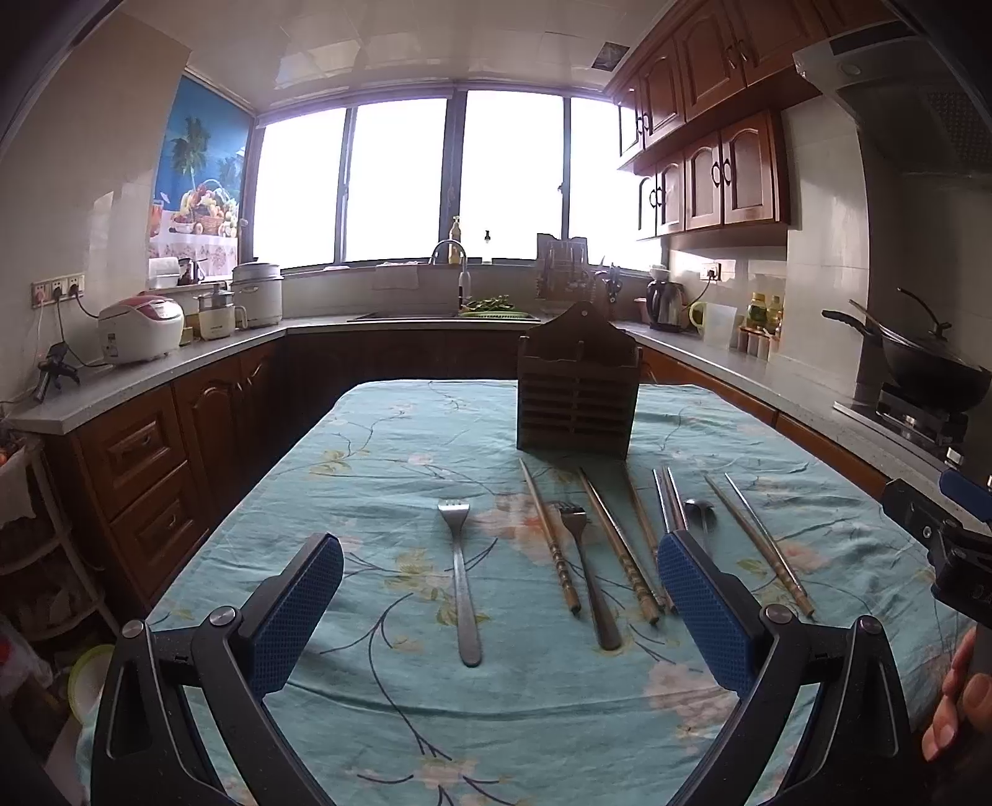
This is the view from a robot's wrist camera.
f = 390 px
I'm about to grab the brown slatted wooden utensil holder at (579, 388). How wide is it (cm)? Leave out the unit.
14.6

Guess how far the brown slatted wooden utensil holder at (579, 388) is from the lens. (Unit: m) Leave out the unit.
0.446

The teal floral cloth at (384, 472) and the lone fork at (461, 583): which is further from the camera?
teal floral cloth

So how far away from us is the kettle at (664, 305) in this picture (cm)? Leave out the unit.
163.4

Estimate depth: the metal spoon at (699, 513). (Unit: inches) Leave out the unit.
13.6

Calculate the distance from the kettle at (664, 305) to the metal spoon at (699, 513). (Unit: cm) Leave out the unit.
155.8

